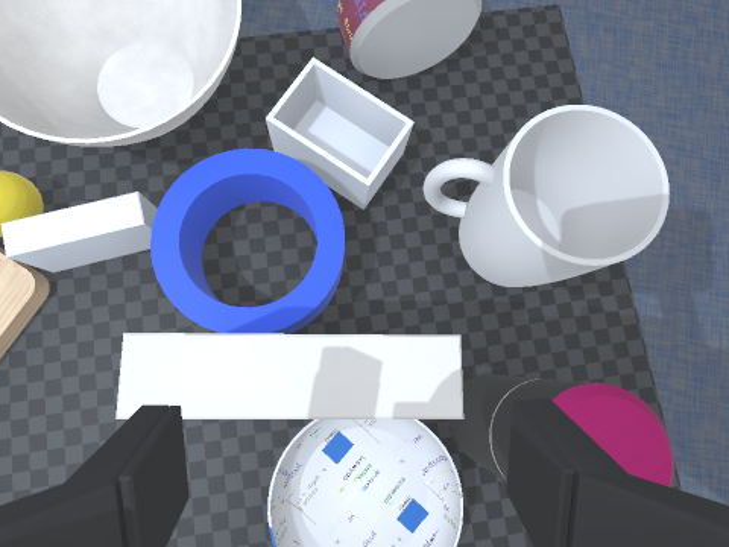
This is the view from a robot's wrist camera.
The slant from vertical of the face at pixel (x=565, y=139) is 1°.
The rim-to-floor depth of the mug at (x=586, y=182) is 3.8 in.
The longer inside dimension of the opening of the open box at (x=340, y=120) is 2.6 in.
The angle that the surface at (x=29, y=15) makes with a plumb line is 32°.
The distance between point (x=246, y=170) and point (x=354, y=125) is 3.7 in.
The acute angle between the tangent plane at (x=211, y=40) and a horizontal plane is 56°.
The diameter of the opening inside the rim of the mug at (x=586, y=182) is 2.9 in.
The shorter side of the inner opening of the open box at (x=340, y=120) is 1.7 in.
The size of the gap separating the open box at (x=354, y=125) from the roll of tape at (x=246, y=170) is 0.5 in.
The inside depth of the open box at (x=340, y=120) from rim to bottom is 1.6 in.
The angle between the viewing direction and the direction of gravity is 11°.
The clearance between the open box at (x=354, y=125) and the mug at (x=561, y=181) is 1.0 in.
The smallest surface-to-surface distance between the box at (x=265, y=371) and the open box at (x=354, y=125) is 3.6 in.
